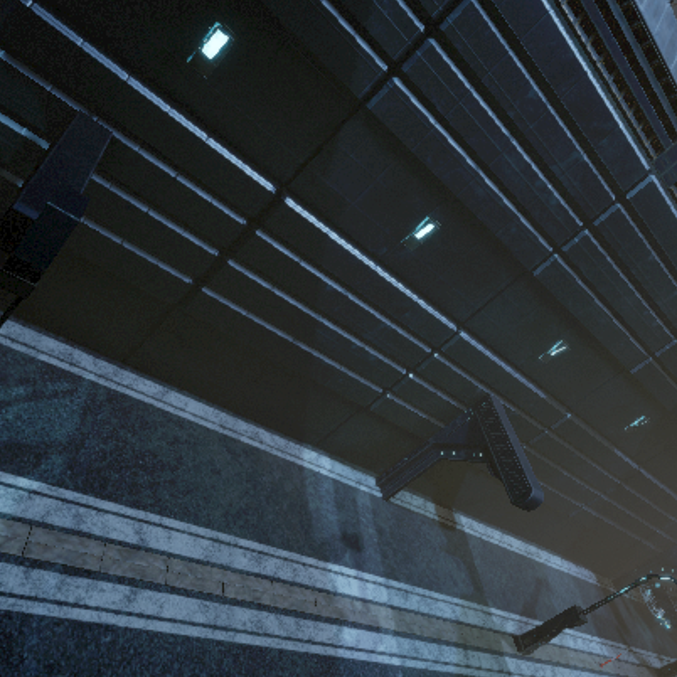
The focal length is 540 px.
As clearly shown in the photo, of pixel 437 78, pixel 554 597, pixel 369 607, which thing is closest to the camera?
pixel 437 78

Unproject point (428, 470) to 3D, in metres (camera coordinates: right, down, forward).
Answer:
(3.21, 4.56, 18.42)

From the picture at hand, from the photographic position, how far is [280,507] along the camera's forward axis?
1418 centimetres

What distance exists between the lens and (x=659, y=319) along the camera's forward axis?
14.8 meters

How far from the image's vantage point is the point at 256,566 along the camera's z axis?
12511mm

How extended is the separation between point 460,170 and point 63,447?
9.68 m

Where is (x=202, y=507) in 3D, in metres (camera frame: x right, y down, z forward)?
(-2.90, 3.76, 12.58)

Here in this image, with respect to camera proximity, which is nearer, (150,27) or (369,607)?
(150,27)

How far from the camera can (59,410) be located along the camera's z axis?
38.8ft

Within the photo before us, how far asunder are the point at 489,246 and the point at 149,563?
9.87 metres

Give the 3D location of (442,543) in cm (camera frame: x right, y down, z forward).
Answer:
(364, 700, 1821)

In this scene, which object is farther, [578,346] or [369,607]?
[578,346]

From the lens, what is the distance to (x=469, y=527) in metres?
20.2

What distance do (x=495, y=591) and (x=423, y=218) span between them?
13875 millimetres

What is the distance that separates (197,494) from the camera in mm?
12735

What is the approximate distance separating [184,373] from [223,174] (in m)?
5.55

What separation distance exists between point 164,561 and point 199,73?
29.8 feet

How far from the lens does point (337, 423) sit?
16203 mm

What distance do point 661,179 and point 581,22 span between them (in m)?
4.45

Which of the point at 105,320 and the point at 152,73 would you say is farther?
the point at 105,320

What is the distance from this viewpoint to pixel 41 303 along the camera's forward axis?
491 inches

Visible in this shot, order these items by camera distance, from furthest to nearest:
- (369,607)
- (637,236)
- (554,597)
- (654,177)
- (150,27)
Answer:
(554,597) → (369,607) → (637,236) → (654,177) → (150,27)

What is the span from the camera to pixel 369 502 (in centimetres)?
1690
